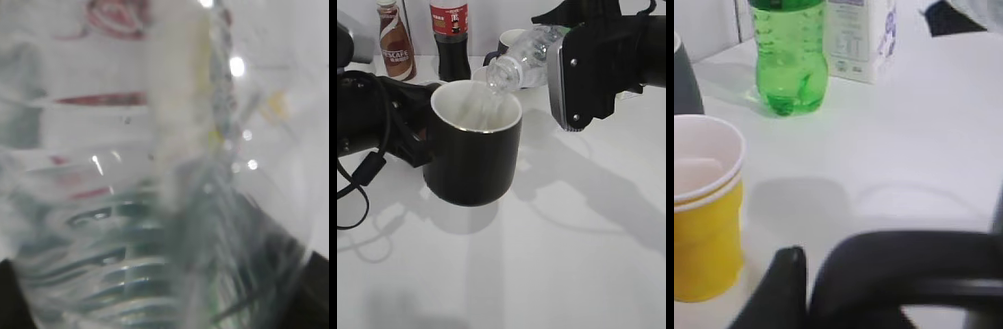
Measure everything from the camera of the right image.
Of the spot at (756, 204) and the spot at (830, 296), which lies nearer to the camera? the spot at (830, 296)
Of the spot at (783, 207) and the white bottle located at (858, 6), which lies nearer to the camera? the spot at (783, 207)
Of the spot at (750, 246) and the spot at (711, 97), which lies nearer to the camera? the spot at (750, 246)
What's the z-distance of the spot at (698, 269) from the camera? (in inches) around 11.5 inches
